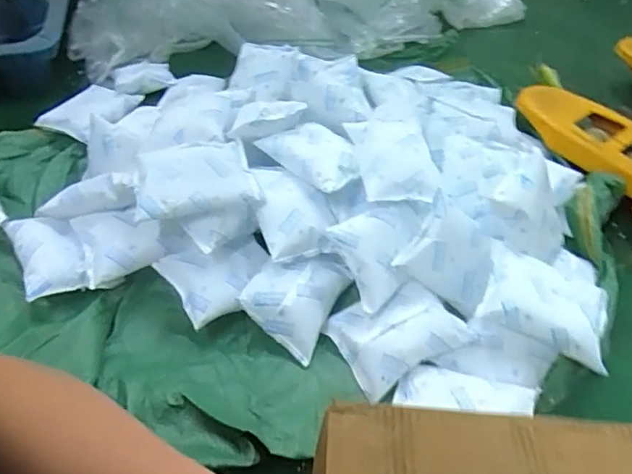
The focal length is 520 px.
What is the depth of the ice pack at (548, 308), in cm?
64.5
